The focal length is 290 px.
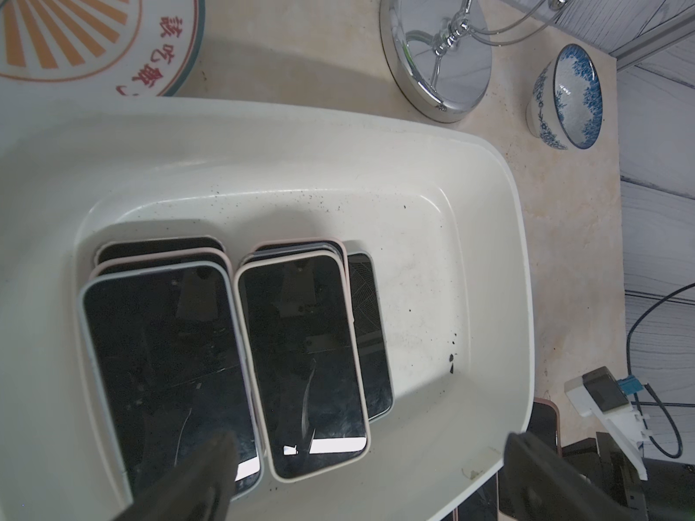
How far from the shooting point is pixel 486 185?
274 millimetres

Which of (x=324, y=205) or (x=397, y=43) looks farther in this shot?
(x=397, y=43)

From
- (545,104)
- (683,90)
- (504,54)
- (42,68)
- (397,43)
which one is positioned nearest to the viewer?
(42,68)

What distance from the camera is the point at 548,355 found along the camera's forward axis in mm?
419

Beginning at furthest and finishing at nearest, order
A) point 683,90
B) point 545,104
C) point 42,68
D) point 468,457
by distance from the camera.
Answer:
1. point 683,90
2. point 545,104
3. point 468,457
4. point 42,68

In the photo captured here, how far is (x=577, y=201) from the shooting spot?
18.34 inches

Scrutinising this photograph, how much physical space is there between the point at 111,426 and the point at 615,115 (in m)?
0.810

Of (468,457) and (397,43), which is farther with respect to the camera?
(397,43)

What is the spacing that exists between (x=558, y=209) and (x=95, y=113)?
0.530 metres

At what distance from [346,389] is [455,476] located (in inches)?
5.06

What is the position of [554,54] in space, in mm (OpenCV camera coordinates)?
(312, -290, 439)

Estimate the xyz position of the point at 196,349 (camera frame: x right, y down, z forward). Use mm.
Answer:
(-92, 51, 181)

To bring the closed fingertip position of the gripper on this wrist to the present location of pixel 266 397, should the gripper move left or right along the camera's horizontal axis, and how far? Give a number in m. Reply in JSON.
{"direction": "left", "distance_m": 0.059}

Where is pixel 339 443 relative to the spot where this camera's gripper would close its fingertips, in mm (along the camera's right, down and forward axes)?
(-10, 74, 121)

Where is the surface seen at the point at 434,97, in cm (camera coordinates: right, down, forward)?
(9.0, -15.6, 30.2)

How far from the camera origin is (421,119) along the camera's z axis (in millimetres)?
316

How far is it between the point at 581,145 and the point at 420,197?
0.247 m

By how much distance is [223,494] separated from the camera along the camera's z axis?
0.273 ft

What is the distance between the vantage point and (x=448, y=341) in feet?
1.062

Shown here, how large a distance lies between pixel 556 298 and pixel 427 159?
1.103 ft

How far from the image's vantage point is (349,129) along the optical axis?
191mm

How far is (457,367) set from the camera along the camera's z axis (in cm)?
32.8

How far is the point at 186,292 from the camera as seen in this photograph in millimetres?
181

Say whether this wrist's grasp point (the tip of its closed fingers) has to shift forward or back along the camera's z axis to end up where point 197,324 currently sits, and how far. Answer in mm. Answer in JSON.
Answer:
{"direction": "forward", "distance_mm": 90}

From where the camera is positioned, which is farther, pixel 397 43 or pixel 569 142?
pixel 569 142

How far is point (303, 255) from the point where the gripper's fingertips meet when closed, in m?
0.131

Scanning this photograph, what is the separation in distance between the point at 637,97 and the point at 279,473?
80.7cm
